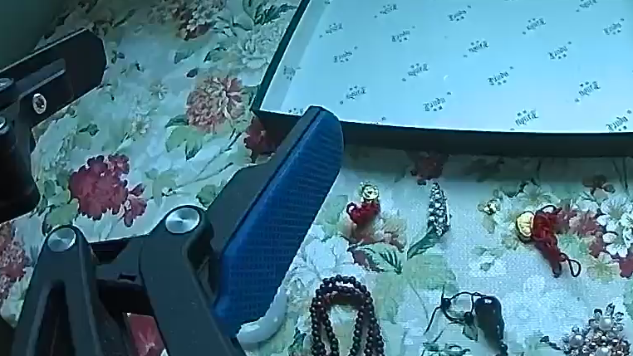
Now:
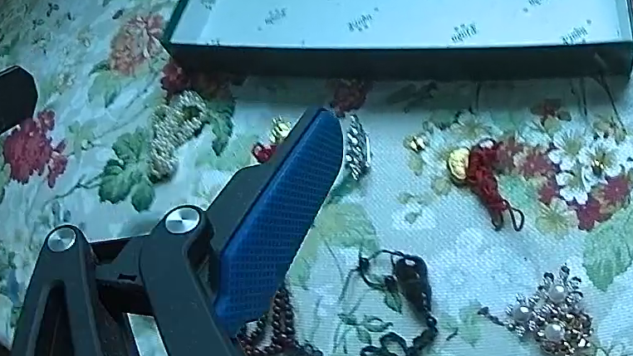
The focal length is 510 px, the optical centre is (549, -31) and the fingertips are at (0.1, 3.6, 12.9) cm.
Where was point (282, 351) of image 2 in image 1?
out of view
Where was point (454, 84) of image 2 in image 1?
[519, 160]
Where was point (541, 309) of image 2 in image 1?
[592, 337]
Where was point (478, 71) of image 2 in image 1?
[538, 150]
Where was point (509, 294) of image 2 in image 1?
[565, 325]
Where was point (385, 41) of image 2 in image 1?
[459, 123]
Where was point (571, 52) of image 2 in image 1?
[616, 139]
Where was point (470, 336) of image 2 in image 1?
out of view
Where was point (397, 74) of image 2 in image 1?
[469, 149]
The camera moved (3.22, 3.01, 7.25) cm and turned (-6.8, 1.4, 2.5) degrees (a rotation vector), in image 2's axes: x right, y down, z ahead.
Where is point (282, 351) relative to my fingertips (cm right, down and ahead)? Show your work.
Same point in image 1: out of view, so can't triangulate
Estimated depth ≈ 17.8 cm
Right of the camera ≈ -13.7 cm
Down from the camera ≈ 19.6 cm
Offset = (right, down, depth) − fingertips = (-13.7, 19.6, 17.8) − (0.1, 3.6, 12.9) = (-13.8, 16.0, 4.9) cm
Between the fingers? no
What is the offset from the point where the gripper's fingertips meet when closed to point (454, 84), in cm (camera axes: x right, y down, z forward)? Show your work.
Same point in image 1: (519, 160)
Lens distortion: small
Corrected for the turn = (519, 160) rotated by (6.8, -1.4, -2.5) degrees = (515, 95)
Parallax in x = 515 − 454 = 61 px
Pixels from centre = 515 − 549 = -34 px
Depth = (focal length × move right − pixels from centre × move ahead) ÷ parallax = (510 × 3.22 − (-34) × 7.25) ÷ 61 = (1642.2 − (-246.5)) ÷ 61 = 1888.7 ÷ 61 = 31.0 cm
Right of the camera ≈ -5.9 cm
Down from the camera ≈ 7.2 cm
Offset = (right, down, depth) − fingertips = (-5.9, 7.2, 31.0) − (0.1, 3.6, 12.9) = (-6.0, 3.6, 18.1) cm
Between the fingers? no
